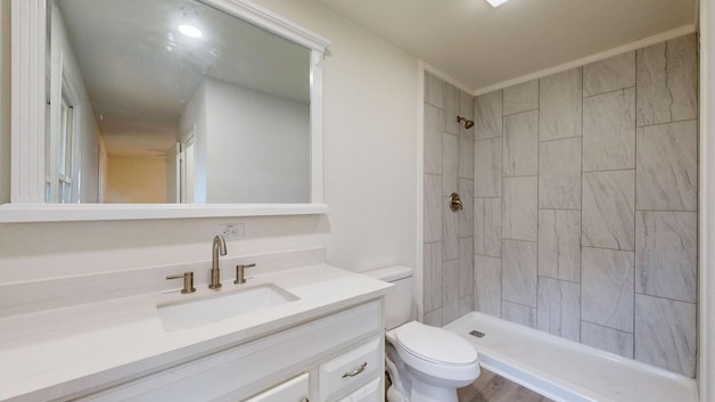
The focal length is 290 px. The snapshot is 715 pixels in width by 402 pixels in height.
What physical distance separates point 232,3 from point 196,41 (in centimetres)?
23

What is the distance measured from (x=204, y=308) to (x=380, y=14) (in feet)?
5.74

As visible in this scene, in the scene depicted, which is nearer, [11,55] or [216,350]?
[216,350]

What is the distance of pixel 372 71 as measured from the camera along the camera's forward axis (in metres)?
1.83

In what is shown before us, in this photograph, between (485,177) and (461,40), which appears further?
(485,177)

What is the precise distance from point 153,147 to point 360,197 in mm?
1058

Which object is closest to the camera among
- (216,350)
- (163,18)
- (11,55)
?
(216,350)

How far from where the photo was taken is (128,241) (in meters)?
1.03

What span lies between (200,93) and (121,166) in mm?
432

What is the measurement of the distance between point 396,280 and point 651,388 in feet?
5.53

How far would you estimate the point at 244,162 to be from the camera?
1341mm

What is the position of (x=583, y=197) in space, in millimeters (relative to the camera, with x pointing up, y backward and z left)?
(26, -2168, -1710)

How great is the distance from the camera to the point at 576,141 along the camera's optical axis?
2204 mm

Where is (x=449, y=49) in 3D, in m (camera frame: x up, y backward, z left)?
(1.08, -2.05, -0.65)

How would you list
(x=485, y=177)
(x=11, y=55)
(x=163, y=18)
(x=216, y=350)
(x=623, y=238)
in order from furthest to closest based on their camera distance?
(x=485, y=177) → (x=623, y=238) → (x=163, y=18) → (x=11, y=55) → (x=216, y=350)

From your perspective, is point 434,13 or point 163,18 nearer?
point 163,18

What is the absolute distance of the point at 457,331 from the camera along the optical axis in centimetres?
243

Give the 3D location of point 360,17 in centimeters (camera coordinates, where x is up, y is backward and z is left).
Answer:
(108, -169, -2)

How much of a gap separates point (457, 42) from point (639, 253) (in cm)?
189

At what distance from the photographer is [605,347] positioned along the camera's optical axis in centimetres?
207

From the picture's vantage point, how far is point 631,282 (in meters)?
1.97

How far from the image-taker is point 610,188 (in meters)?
2.05

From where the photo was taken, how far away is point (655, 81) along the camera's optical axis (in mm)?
1895
